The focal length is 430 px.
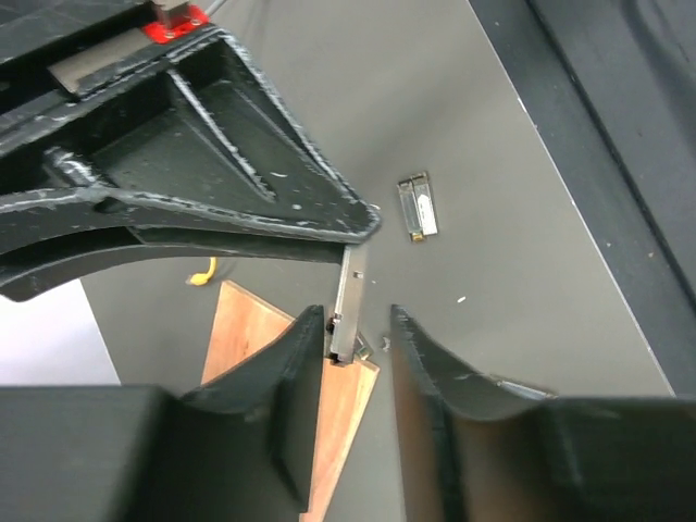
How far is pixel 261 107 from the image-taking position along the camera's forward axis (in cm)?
14.4

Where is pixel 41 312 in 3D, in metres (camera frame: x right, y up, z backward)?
(-0.485, -0.079, -0.653)

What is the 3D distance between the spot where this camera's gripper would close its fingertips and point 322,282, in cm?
31.3

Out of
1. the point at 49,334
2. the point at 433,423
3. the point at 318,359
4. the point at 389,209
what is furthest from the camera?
the point at 49,334

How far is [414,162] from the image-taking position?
0.391 m

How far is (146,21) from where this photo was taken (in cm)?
12.7

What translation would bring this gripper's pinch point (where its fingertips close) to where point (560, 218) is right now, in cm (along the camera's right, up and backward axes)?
(16.5, 5.4, -19.0)

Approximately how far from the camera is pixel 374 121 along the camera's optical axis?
1.328 ft

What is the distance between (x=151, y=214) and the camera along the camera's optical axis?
0.123 meters

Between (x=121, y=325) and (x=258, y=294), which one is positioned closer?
(x=258, y=294)

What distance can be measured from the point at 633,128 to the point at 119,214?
33.7 cm

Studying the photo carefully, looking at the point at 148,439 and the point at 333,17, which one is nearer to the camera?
the point at 148,439

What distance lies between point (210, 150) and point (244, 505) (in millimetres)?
106

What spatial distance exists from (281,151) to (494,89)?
273 mm

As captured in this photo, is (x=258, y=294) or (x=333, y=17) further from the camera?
(x=258, y=294)

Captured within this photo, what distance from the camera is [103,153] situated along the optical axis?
0.124 m

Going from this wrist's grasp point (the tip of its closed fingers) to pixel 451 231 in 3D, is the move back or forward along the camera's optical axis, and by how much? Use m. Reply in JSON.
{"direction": "forward", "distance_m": 0.234}

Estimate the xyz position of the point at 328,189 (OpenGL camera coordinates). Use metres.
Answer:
(-0.008, 0.024, -0.143)

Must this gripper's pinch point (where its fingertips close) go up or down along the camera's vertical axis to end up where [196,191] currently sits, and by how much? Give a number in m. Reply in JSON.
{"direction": "up", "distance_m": 0.040}

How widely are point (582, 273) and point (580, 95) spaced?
0.139 metres

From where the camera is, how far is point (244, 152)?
0.138 meters

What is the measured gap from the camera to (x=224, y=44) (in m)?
0.134

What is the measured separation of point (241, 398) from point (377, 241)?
1.159 ft

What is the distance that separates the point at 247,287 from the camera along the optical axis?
513 mm

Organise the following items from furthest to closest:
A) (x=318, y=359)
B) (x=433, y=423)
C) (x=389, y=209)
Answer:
(x=389, y=209) → (x=318, y=359) → (x=433, y=423)

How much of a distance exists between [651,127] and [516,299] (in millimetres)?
161

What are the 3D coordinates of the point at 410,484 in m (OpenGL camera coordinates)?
(0.012, -0.048, -0.091)
